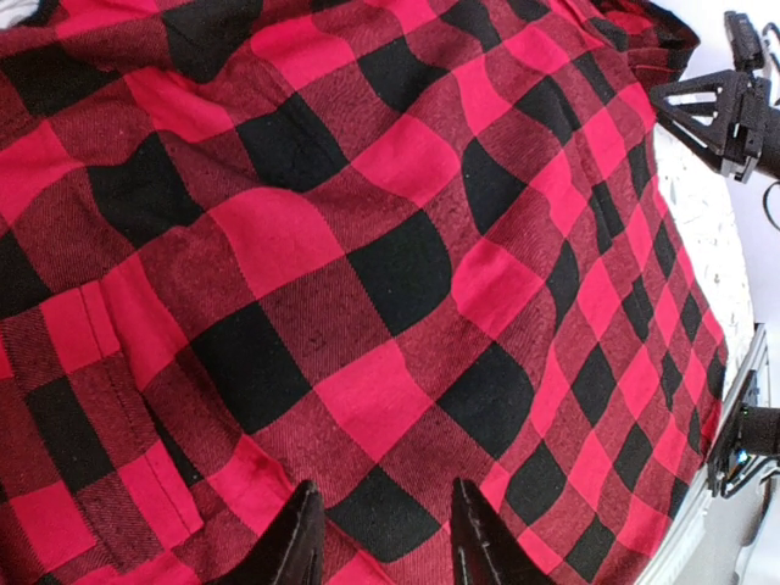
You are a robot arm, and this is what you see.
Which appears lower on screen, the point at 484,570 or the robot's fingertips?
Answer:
the point at 484,570
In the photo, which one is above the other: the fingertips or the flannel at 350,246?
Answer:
the flannel at 350,246
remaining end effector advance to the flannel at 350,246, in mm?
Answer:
86
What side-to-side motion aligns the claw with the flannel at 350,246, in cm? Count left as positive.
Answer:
1.4
